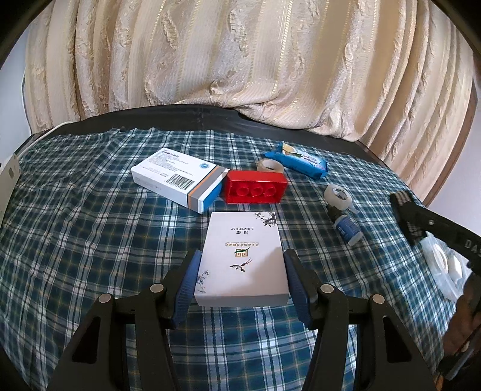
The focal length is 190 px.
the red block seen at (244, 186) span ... 6.9 centimetres
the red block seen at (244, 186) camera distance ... 19.0 centimetres
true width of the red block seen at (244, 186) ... 3.6 centimetres
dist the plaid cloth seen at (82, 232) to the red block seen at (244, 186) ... 17.6 centimetres
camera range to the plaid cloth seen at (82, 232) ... 13.1 centimetres
